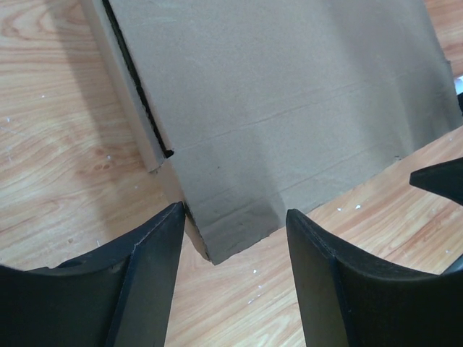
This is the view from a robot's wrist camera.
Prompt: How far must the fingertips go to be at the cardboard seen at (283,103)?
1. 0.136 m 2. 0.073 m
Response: 2. 0.073 m

